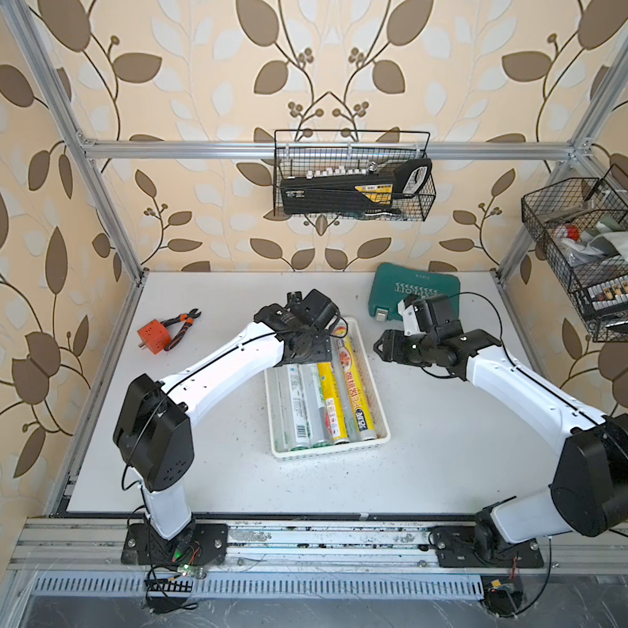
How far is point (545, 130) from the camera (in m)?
0.907
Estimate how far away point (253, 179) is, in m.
1.011
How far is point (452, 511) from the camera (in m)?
0.798
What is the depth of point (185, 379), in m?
0.479
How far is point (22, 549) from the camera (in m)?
0.761
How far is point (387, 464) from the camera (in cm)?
86.1
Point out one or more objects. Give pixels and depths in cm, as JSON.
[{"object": "green white wrap roll", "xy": [280, 404], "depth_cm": 89.1}, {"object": "aluminium front rail", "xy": [40, 547], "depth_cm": 76.3}, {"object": "orange black cutting pliers", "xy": [188, 319], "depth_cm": 110.1}, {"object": "green plastic tool case", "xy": [390, 284], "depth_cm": 115.5}, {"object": "black yellow tool in basket", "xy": [376, 188], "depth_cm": 82.3}]
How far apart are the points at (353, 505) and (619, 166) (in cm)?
89.3
